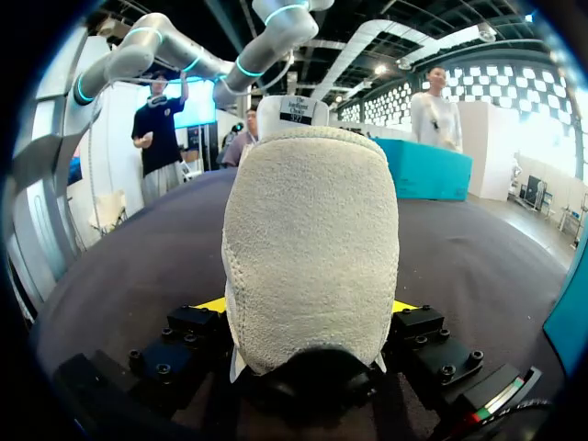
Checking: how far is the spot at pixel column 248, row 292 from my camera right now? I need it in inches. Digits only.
2.4
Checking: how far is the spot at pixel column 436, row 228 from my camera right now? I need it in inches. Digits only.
10.9
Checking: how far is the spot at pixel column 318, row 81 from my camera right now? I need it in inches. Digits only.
204.9
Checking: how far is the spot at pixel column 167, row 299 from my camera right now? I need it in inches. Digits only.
5.4
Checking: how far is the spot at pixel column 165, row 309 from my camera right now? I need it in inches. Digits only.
5.0
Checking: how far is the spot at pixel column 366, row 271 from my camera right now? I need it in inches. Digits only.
2.3
